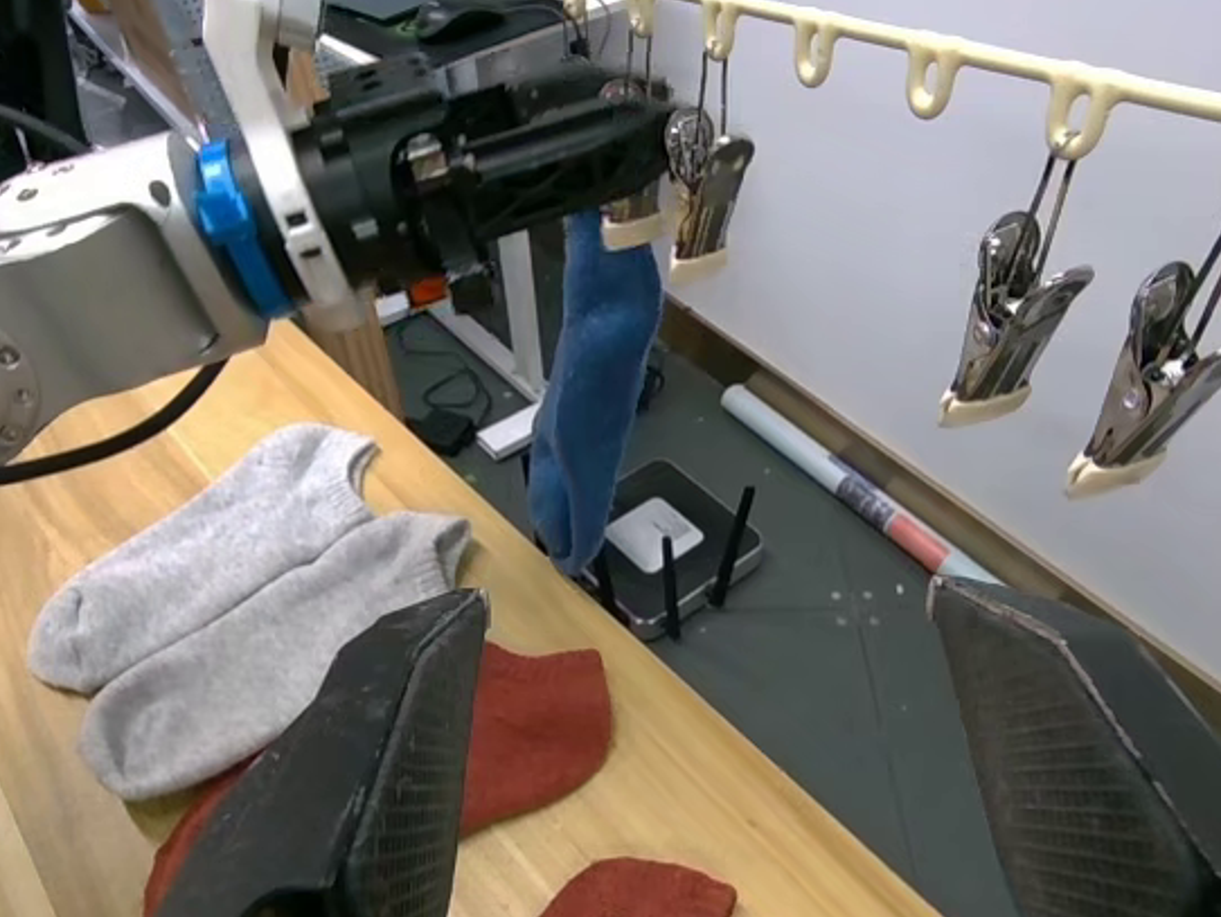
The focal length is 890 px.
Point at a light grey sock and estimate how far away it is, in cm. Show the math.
Location: (266, 519)
Edges: (39, 676), (370, 442)
Apparent span = √((370 - 39)² + (676 - 442)²) = 405 px
True span ≈ 19.1 cm
Distance from the camera = focal length × true span / apparent span = 890 × 19.1 / 405 = 42.0 cm
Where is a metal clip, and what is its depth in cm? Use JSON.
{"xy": [1019, 312], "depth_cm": 23.6}
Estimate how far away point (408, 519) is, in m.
0.451
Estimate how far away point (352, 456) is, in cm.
48.0
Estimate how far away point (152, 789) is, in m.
0.349
